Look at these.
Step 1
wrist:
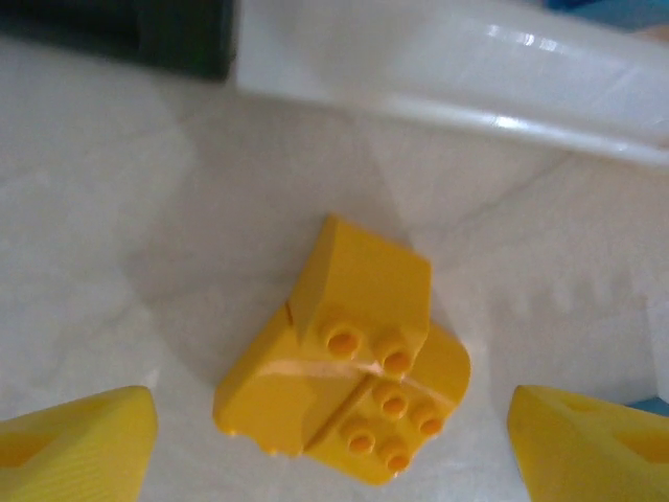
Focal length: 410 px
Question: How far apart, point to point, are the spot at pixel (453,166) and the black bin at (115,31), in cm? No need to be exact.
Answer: approx. 9 cm

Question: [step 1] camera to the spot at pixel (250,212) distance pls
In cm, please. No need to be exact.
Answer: approx. 12 cm

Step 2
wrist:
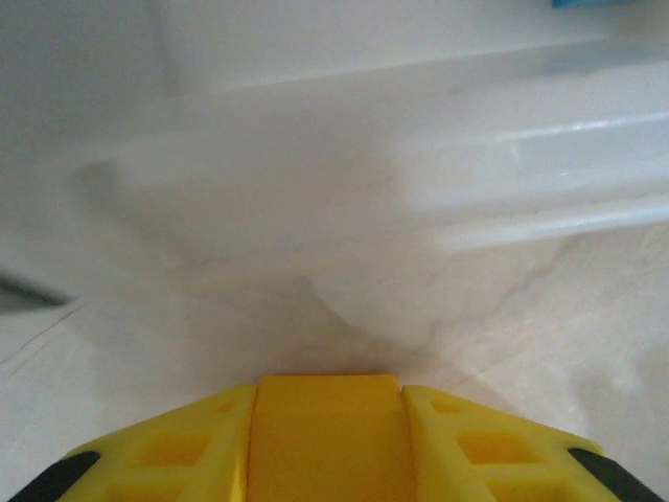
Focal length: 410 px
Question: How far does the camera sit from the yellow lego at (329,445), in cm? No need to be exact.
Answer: approx. 8 cm

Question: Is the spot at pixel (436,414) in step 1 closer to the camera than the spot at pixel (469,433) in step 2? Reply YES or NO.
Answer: NO

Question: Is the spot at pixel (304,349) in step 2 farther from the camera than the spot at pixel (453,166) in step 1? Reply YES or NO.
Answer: NO

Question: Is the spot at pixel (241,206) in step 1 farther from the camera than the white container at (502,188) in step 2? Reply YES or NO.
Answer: YES

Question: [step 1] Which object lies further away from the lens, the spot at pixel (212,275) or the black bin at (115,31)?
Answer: the spot at pixel (212,275)

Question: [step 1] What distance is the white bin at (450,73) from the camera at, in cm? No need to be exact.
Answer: approx. 8 cm

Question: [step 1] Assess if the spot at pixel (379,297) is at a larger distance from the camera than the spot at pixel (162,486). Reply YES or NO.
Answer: NO

